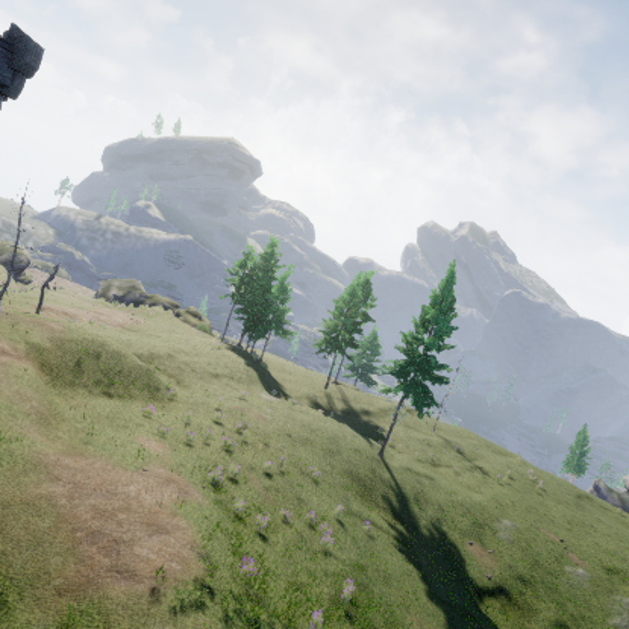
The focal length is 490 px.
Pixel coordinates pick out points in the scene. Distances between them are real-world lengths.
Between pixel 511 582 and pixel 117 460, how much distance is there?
2360 centimetres

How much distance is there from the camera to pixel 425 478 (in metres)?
37.7

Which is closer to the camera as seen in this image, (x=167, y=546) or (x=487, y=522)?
(x=167, y=546)

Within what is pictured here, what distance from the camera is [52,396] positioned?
25.7 metres

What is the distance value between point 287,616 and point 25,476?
32.6ft

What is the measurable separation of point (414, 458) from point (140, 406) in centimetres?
2440

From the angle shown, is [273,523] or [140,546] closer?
[140,546]

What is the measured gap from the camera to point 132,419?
85.9ft

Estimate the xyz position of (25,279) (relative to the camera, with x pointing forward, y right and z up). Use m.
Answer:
(73.99, -43.92, 5.67)

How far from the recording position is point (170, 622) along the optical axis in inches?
534

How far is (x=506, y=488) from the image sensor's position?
42133mm

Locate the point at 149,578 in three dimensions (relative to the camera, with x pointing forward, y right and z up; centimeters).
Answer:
(1466, -462, -725)

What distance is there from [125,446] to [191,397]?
1105 cm

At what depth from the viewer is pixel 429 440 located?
161ft

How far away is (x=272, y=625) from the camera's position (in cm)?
1616

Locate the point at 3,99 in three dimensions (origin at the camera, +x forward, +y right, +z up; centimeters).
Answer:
(2518, -1681, 1171)

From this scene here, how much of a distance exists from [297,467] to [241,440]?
12.0ft

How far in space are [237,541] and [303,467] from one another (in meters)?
10.8

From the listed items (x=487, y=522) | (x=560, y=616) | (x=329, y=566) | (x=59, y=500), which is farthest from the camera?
(x=487, y=522)

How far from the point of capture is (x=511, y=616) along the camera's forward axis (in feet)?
92.3

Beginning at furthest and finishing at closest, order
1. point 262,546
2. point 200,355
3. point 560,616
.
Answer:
1. point 200,355
2. point 560,616
3. point 262,546

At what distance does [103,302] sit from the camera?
71452mm

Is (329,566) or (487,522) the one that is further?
(487,522)
